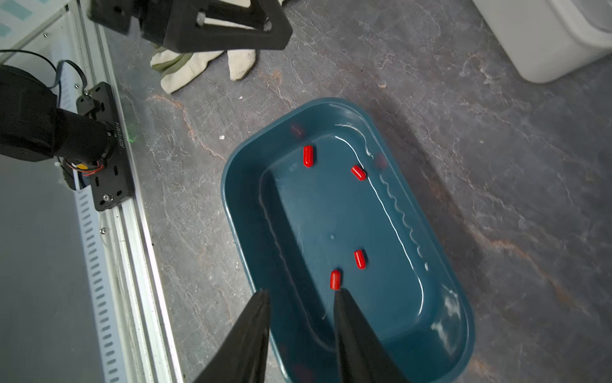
Is the gripper going to be short of the blue box @ (238, 212) even after moving 5.8 centimeters in the direction it points? Yes or no?
Answer:
Yes
Is the blue box @ (238, 212) to the gripper's left or to its right?
Answer:
Left
